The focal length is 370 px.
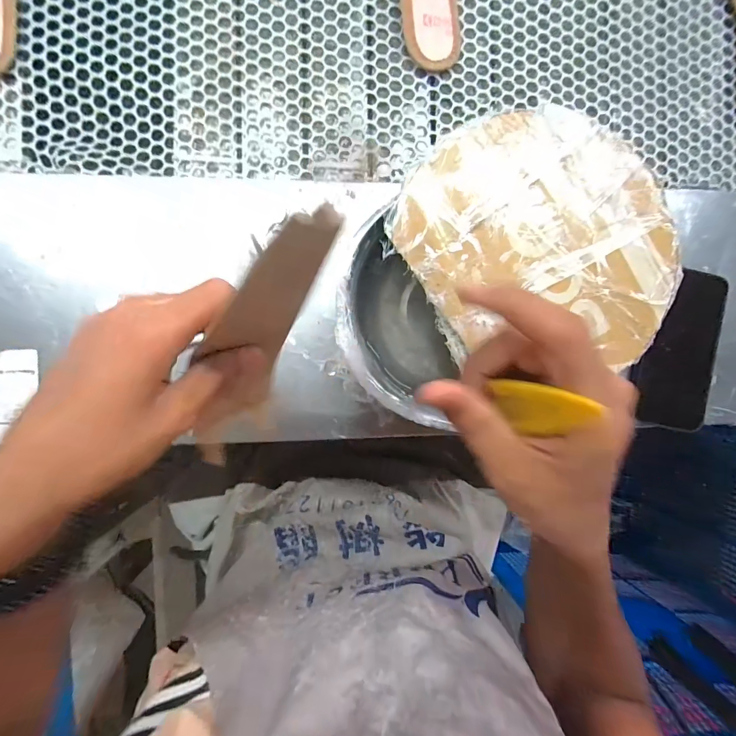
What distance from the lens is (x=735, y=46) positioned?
40.1cm

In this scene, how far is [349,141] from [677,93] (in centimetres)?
36.5

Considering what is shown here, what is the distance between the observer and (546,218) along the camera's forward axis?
0.955 feet

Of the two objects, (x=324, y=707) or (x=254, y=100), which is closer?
(x=324, y=707)

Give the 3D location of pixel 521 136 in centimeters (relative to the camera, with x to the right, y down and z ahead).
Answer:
(12.0, -18.2, 28.7)

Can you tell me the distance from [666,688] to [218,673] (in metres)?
0.58

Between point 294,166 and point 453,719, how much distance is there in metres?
0.45

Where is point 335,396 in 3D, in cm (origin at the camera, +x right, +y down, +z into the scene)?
(-3.0, 2.7, 34.6)

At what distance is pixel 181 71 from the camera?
36.1 centimetres

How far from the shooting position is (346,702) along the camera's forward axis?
202 mm

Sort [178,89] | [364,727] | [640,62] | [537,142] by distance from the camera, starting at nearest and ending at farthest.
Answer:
[364,727], [537,142], [178,89], [640,62]

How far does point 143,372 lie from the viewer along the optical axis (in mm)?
171

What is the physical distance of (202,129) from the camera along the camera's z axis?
36.6 centimetres

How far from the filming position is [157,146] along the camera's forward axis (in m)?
0.36

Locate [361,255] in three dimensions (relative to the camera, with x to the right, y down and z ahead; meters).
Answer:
(-0.005, -0.093, 0.301)

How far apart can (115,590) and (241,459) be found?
0.93 metres

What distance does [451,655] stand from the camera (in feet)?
0.75

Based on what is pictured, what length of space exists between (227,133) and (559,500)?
0.42 metres

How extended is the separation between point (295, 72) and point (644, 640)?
82.0 cm

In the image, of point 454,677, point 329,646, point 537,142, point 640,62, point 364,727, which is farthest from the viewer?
point 640,62

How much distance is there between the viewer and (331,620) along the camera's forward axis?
0.28 m

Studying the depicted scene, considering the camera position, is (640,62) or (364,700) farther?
(640,62)

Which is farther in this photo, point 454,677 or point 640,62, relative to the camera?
point 640,62
